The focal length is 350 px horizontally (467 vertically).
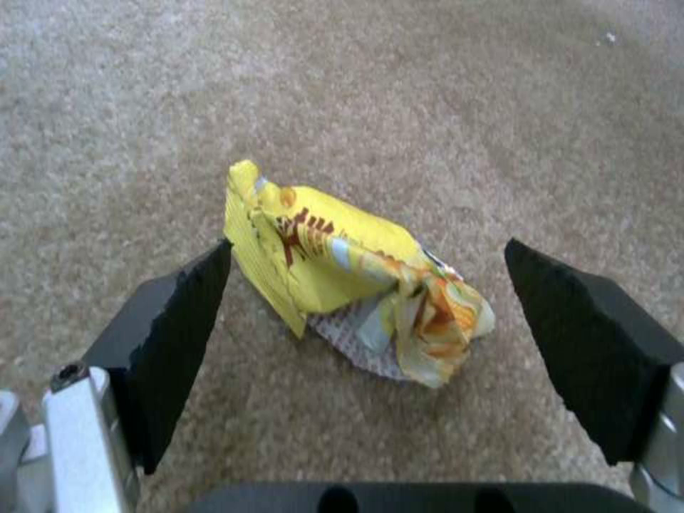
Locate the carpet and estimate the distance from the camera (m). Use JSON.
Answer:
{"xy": [427, 93], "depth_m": 0.245}

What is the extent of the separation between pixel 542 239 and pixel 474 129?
0.247 ft

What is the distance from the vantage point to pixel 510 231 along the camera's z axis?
7.36 inches

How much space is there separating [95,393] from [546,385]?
155 millimetres

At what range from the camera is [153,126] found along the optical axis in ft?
0.590

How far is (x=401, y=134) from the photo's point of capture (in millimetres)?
214

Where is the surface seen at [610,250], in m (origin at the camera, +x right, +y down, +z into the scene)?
(0.150, -0.003, 0.193)

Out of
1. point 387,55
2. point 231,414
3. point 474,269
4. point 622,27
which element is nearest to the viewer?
point 231,414

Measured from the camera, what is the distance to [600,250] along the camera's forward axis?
19.2 cm

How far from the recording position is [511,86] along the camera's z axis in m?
0.274

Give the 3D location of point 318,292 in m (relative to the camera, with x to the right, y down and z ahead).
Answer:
(-0.009, 0.009, 0.123)

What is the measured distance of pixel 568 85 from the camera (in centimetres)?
29.5

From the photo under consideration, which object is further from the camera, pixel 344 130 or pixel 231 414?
pixel 344 130

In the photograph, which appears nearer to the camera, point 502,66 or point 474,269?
point 474,269

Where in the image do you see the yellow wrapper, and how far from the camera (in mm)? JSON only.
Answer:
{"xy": [342, 271], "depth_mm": 111}

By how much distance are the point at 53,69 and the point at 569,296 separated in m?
0.255

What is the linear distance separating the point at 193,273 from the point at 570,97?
12.33 inches

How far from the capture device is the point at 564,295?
9.6cm

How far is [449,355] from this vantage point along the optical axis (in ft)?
0.358
